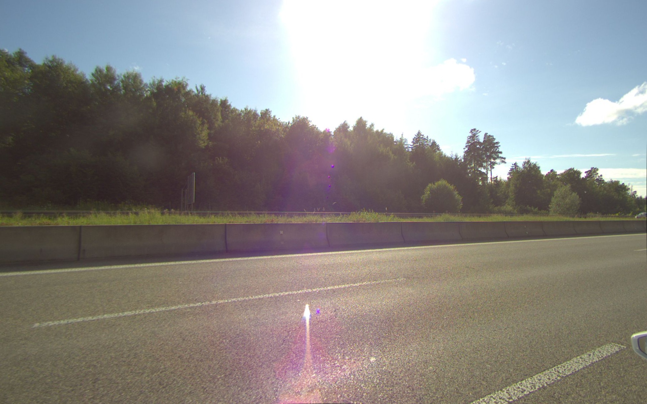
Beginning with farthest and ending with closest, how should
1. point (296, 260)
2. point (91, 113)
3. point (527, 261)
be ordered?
point (91, 113), point (527, 261), point (296, 260)

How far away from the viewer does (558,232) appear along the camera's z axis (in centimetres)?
1924

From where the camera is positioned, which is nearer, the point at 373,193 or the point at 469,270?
the point at 469,270

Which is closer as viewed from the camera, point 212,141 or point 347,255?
point 347,255

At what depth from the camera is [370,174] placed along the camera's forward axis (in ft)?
192

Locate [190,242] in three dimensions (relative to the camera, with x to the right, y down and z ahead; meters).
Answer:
(-3.83, 1.04, 9.34)

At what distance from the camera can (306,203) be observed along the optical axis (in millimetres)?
46838

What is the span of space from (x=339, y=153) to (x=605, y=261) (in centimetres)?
4987

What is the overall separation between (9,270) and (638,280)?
1296 centimetres

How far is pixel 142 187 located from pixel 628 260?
132 feet

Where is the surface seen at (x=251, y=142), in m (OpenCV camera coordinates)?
(-10.91, -8.82, 48.96)

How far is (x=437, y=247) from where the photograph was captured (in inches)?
453

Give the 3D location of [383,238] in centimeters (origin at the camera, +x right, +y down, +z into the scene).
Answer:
(223, 126, 1281)

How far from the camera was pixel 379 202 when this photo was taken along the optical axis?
52.8 meters

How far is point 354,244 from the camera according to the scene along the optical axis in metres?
11.8

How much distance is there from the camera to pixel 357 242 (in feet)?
39.7

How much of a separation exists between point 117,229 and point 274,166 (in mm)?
39675

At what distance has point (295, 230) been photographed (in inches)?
436

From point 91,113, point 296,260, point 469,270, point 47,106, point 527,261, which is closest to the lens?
point 469,270

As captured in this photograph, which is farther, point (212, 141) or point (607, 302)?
point (212, 141)

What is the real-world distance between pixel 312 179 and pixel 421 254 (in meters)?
38.6

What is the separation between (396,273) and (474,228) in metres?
10.4

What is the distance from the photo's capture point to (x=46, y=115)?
122 feet
